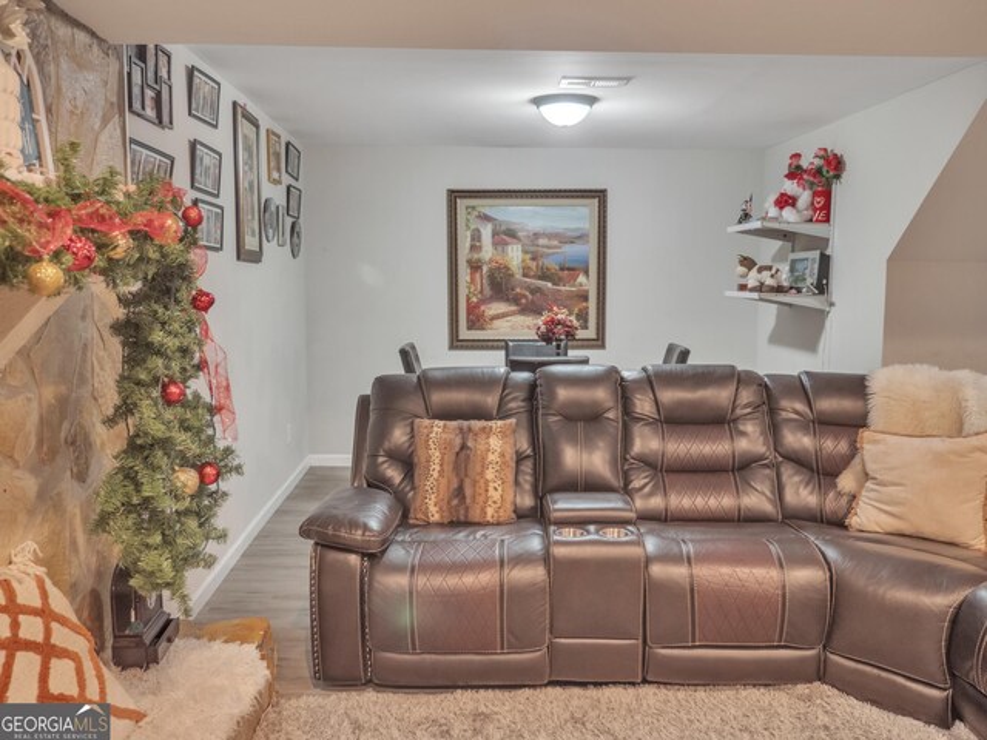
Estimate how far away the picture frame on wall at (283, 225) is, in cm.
523.8
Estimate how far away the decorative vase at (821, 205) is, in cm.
484.8
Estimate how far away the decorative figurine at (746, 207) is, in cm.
541.0
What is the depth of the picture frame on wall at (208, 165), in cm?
366.2
